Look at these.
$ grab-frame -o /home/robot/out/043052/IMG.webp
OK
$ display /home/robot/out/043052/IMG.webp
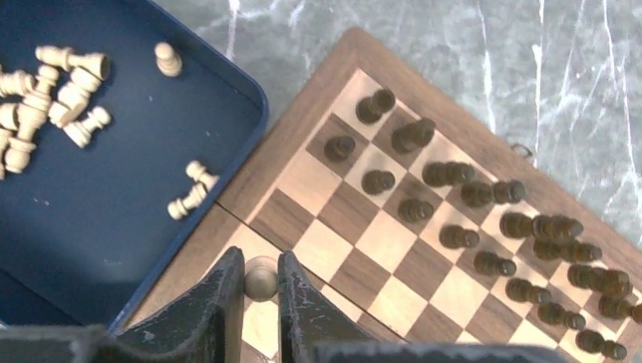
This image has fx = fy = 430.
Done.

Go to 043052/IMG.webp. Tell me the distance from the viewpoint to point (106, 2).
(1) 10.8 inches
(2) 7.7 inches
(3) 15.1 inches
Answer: 1
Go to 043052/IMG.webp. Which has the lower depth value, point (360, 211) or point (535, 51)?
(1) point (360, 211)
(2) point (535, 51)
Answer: 1
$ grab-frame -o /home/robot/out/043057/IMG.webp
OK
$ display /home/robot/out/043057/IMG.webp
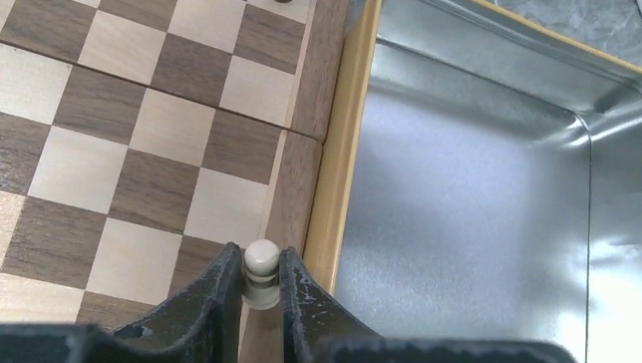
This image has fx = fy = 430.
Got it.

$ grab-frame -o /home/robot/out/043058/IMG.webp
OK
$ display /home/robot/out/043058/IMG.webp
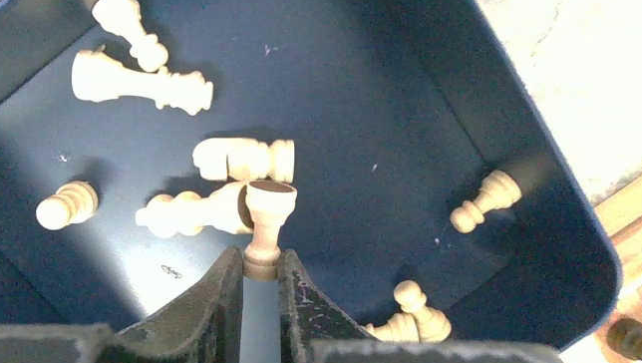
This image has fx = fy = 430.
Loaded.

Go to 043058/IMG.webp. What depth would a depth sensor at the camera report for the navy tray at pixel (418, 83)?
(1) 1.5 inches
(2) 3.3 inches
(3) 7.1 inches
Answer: 3
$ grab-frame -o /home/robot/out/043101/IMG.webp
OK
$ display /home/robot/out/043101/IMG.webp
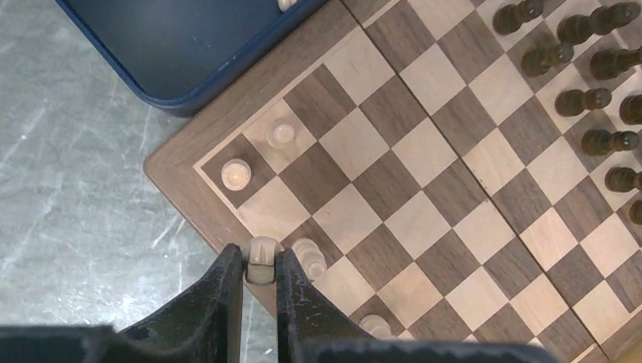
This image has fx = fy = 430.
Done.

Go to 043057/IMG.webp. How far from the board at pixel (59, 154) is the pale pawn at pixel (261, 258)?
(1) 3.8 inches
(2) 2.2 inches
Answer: 1
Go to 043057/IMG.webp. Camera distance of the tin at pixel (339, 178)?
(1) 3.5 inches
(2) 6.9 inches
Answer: 2
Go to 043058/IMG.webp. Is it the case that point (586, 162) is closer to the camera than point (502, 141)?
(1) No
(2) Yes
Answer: 1
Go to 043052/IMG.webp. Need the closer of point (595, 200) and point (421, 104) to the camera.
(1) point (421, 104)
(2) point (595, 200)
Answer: 1
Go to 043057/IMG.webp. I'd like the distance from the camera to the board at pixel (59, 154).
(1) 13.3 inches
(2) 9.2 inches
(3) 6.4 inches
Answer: 3
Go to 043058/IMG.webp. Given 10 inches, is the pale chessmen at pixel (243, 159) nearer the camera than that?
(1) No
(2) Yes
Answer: 2
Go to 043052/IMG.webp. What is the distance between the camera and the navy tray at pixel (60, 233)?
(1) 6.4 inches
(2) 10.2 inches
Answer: 2
